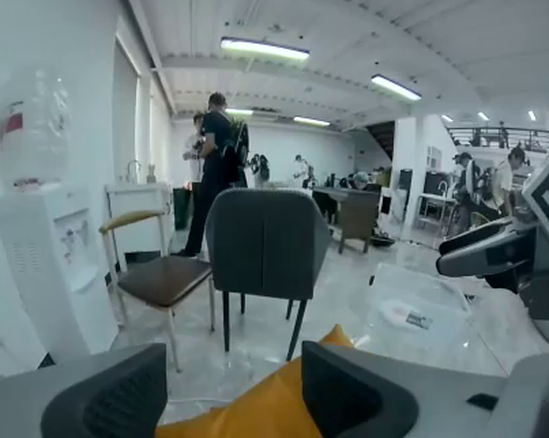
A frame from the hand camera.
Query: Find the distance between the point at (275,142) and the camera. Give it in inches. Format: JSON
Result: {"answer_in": 229.5}
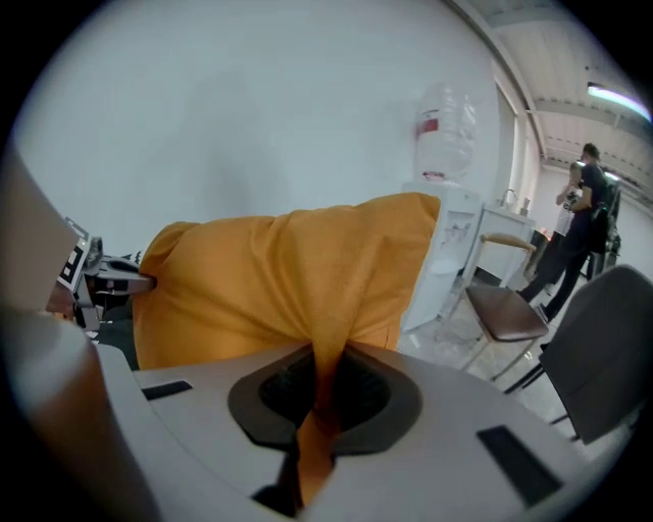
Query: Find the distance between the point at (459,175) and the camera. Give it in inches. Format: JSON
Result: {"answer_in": 20.3}
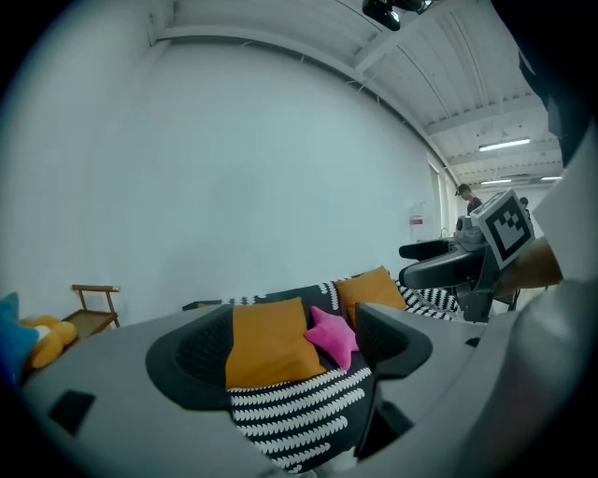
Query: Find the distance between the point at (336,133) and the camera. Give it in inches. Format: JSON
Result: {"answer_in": 40.5}
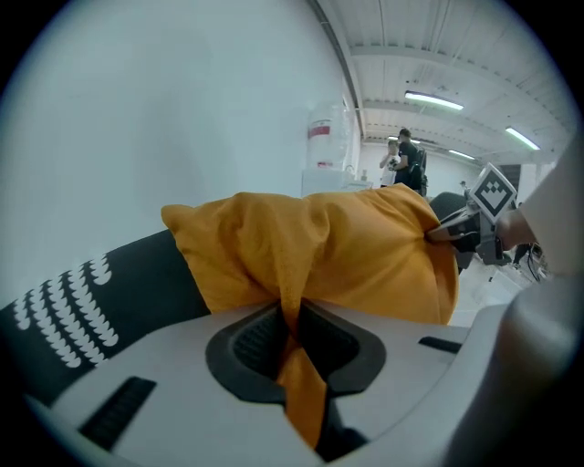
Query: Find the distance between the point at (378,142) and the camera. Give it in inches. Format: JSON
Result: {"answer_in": 182.4}
